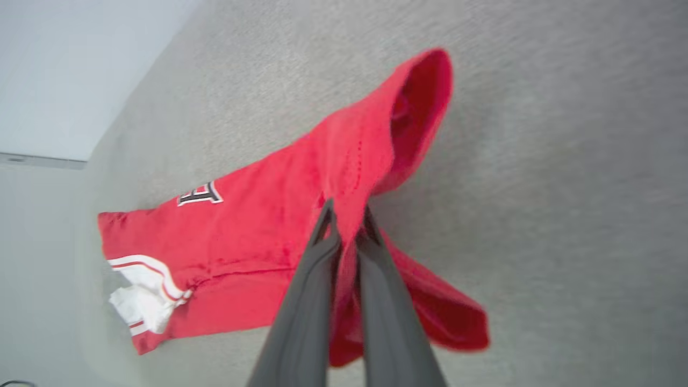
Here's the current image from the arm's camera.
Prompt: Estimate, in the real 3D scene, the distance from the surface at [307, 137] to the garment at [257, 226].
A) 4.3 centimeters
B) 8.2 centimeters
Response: B

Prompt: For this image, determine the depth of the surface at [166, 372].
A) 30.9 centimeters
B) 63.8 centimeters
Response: A

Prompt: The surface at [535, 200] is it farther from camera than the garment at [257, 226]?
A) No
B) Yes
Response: A

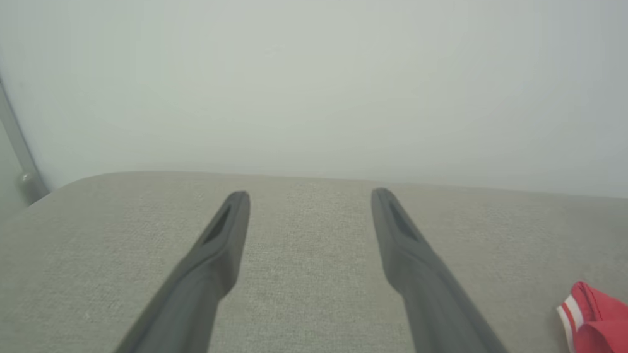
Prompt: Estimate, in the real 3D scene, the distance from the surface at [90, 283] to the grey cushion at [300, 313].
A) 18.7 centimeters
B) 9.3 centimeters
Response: A

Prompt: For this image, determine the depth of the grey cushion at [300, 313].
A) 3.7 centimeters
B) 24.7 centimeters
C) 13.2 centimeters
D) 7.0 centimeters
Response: B

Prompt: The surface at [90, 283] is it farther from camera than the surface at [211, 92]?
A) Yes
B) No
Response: B

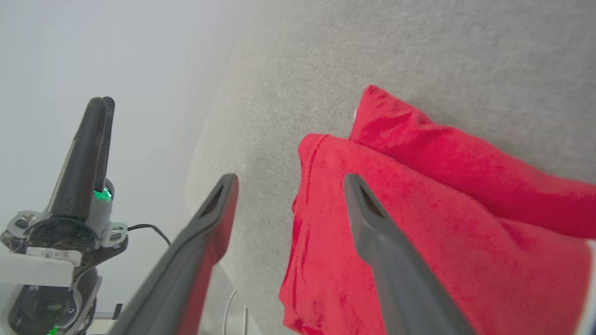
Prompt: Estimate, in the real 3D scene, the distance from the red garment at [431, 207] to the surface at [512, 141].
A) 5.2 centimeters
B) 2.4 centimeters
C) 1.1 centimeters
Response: A

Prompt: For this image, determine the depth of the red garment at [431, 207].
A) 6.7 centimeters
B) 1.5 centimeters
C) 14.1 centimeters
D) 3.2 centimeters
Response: C

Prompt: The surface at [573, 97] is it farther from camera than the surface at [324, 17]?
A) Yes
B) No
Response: B

